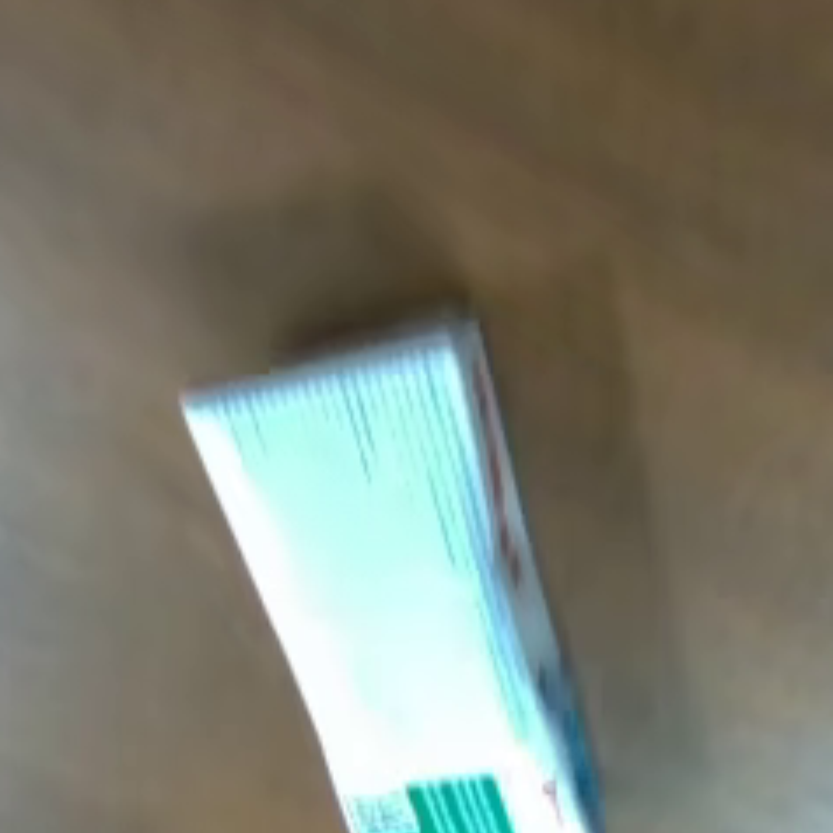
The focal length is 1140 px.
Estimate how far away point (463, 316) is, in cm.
21.8
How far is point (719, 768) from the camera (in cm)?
25.7
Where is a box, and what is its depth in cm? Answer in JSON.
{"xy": [348, 446], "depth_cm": 20.2}
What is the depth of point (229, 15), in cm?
20.3
